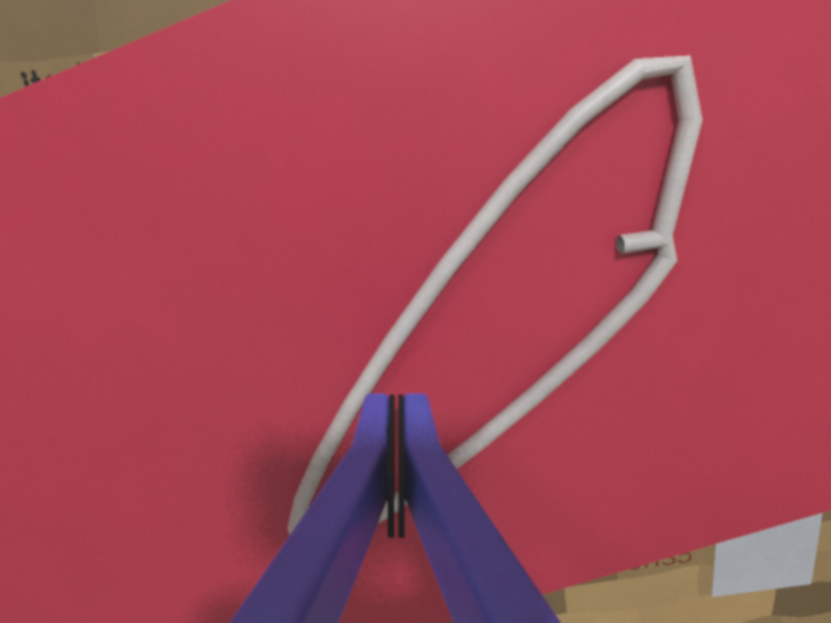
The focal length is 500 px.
Seen from the wrist camera, the spot at (716, 465) is offset from the fingertips by 0.11 m right.
Distance from the claw tips to the spot at (579, 45) is estimated at 0.11 m.
To line the gripper up with the spot at (492, 472), it needs to move 0.03 m right.
In the eye-in-hand camera, the up/down gap between the gripper's aim and the spot at (492, 472) is 0.04 m down.
The forward distance from the fingertips along the gripper's axis to the spot at (492, 472) is 0.02 m.
The gripper, to aim squarely at the spot at (716, 465), must move in the image down.
